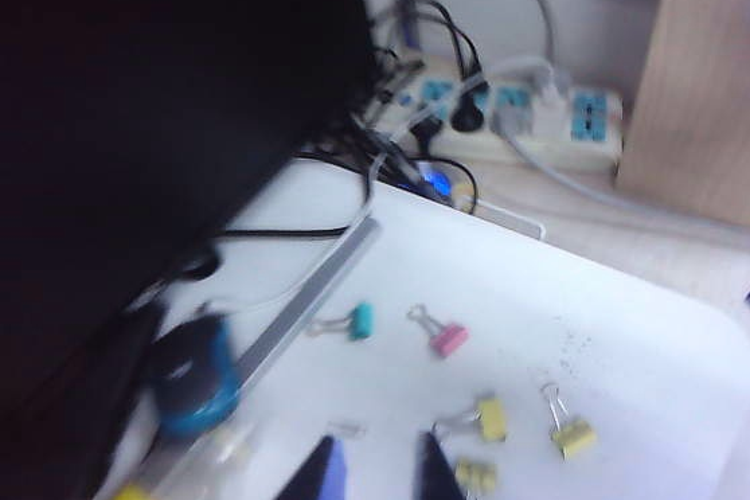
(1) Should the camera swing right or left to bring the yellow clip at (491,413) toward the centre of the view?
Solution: right
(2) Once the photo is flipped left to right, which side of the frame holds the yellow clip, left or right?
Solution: left
